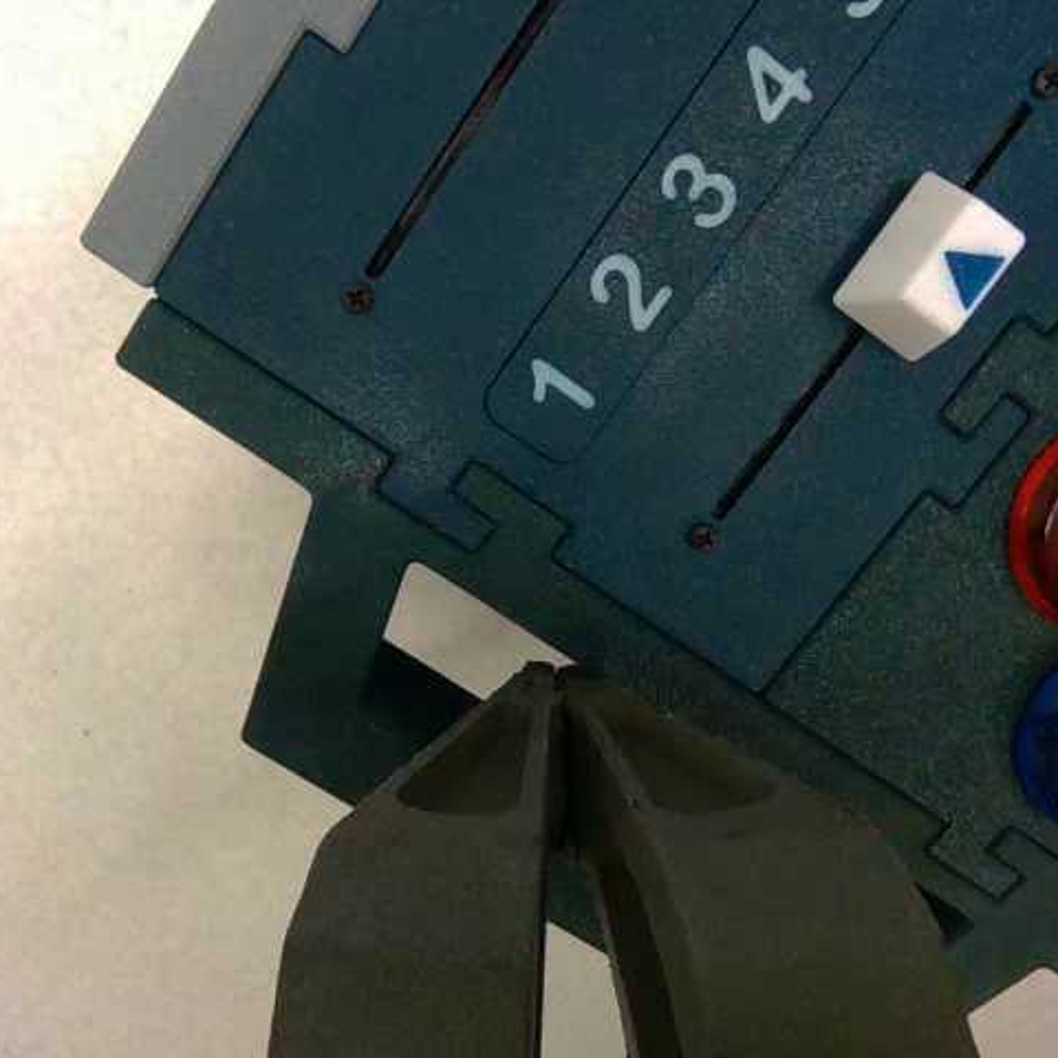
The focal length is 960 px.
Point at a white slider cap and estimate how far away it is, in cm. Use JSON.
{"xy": [931, 265], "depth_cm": 10.3}
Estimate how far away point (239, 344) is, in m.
0.112
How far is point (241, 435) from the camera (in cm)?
11.5
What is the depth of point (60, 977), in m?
0.174
